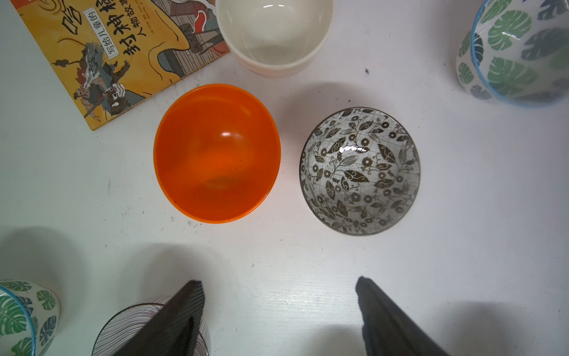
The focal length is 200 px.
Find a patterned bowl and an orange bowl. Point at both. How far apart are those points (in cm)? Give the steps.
Patterned bowl: at (360, 167), depth ≈ 23.4 cm
Orange bowl: at (216, 142), depth ≈ 22.1 cm
Offset in the image plane ≈ 16.6 cm
Depth offset = 23.4 − 22.1 = 1.3 cm
Total distance = √(offset in the image plane² + depth offset²) = √(16.6² + 1.3²) = 16.7 cm
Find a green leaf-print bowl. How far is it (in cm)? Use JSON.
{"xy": [512, 57], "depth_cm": 24.0}
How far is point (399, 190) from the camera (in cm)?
20.0
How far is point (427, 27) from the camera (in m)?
0.25
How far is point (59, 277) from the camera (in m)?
0.25
